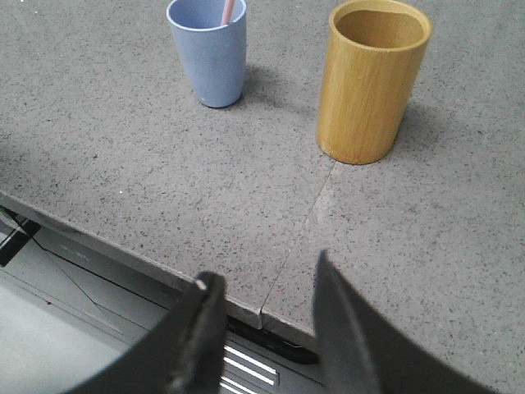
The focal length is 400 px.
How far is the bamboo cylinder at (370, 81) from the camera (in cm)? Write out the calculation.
Real size ≈ 7.9 cm
Opposite edges: (324, 65), (410, 95)
Size in the image = √((410 - 324)² + (95 - 65)²) = 91 px
Distance from the camera = focal length × real size / size in the image = 400 × 7.9 / 91 = 34.7 cm
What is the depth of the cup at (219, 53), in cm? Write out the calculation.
Real size ≈ 6.9 cm
Opposite edges: (178, 53), (245, 53)
Size in the image = 245 - 178 = 67 px
Distance from the camera = focal length × real size / size in the image = 400 × 6.9 / 67 = 41.2 cm
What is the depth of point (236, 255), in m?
0.351
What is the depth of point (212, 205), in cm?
38.4
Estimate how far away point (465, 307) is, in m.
0.317
